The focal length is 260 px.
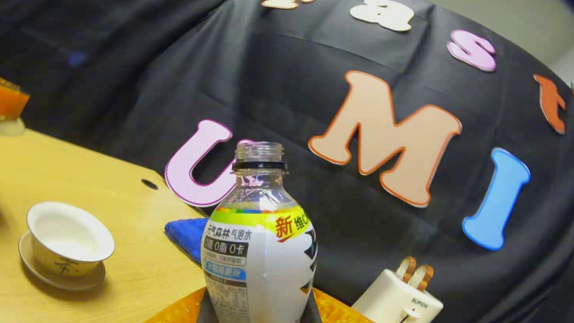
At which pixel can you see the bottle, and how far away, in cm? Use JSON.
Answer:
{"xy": [259, 268], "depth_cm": 9.7}

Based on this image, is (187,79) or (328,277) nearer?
(328,277)

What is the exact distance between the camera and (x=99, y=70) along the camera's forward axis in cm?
65.3

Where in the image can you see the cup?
(69, 241)

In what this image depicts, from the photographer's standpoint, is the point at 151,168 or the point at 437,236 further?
the point at 151,168

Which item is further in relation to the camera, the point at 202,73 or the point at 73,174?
the point at 202,73

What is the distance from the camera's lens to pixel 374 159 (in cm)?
64.9

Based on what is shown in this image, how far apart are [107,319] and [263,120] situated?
75.3cm

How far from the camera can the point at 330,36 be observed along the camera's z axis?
0.816m

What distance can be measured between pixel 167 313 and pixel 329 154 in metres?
0.624

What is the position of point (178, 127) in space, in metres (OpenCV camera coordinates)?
(-0.410, -0.154, 0.874)

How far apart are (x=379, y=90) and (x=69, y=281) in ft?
2.658

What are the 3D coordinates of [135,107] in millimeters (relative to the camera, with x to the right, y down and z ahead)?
(-582, -255, 818)

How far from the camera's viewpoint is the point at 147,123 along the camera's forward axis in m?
0.836

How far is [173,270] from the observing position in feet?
1.095

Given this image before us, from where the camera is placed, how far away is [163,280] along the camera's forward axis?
288 mm

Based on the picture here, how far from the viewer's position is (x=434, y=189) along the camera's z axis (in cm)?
60.2

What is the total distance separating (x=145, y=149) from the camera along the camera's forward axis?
84.0 cm

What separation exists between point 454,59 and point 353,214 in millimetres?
727
